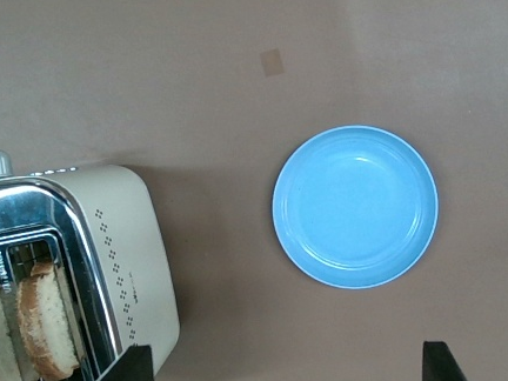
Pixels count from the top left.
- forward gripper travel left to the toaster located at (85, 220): 9.2 inches
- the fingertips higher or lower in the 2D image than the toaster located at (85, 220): lower
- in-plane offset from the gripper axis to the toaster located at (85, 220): left 7.7 inches, then up 0.3 inches
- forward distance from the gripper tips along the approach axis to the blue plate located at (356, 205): 15.8 inches
